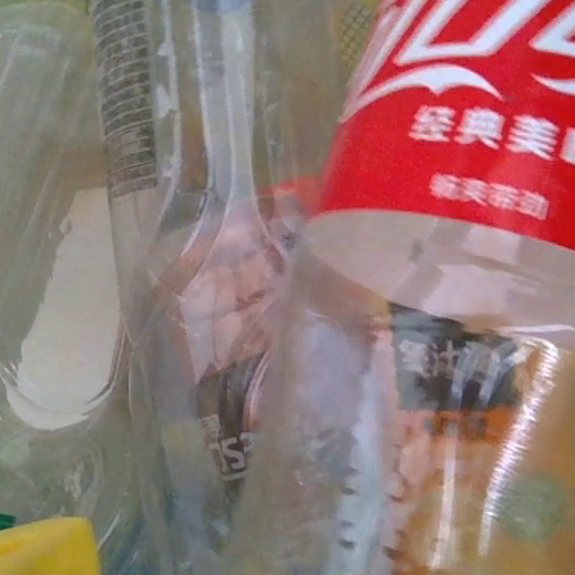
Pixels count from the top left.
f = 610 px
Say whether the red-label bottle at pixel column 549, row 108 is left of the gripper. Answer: no
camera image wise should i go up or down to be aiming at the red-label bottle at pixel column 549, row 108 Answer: up
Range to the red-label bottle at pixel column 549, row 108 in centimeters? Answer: 8
